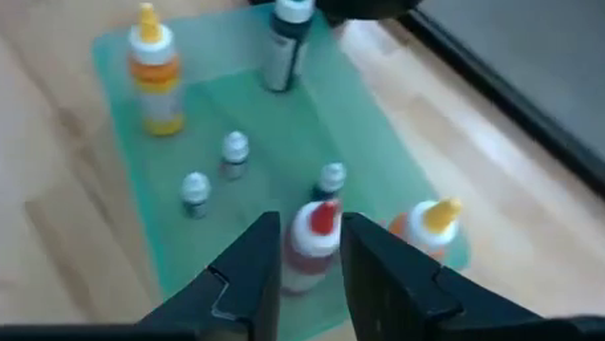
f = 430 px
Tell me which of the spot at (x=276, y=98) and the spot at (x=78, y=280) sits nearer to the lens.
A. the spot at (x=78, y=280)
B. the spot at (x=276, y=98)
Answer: A.
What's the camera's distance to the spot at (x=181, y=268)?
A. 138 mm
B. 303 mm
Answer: B.
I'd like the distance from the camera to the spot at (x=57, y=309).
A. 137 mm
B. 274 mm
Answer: B.
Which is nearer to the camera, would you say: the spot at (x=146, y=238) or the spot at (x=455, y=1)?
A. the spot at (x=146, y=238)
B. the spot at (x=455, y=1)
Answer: A.
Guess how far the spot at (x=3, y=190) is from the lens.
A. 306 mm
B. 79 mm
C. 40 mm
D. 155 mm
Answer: A.
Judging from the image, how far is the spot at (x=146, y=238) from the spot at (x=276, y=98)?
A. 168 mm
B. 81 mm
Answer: A.
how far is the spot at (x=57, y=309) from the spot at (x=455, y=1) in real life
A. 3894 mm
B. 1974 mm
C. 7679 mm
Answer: B.
